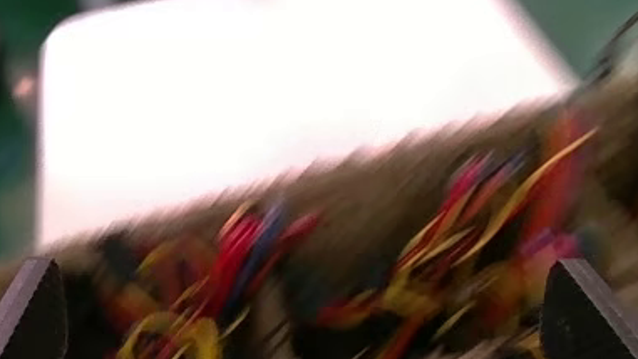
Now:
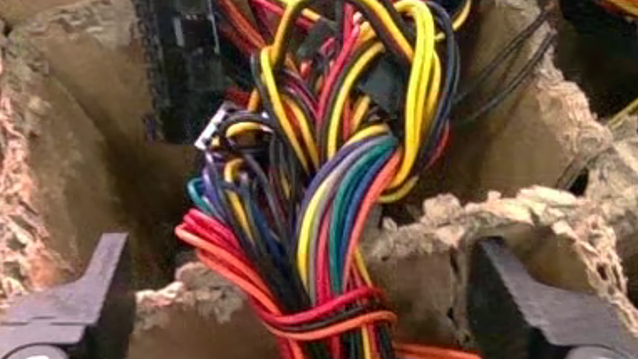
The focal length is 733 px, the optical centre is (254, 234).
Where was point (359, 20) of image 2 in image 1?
[176, 329]
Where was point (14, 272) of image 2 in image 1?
out of view
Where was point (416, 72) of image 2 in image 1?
out of view
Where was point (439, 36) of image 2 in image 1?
[218, 341]
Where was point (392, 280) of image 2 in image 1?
out of view
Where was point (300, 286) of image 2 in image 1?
out of view
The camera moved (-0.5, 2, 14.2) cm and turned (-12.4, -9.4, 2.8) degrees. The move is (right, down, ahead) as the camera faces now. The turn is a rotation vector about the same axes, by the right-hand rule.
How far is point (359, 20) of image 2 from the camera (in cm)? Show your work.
In image 1: (176, 329)
Lens distortion: small
With the camera's turn undone = (176, 329) rotated by (12.4, 9.4, -2.8) degrees = (298, 170)
Disparity in y = 170 - 20 = 150 px
Pixels from centre = 170 - 234 = -64 px
Depth = (focal length * move down - pixels from centre * move ahead) / disparity = (733 * 2 - (-64) * 14.2) / 150 = (1466 - (-908.8)) / 150 = 2374.8 / 150 = 15.8 cm
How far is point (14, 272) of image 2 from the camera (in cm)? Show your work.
In image 1: out of view, so can't triangulate
Depth: about 17.3 cm
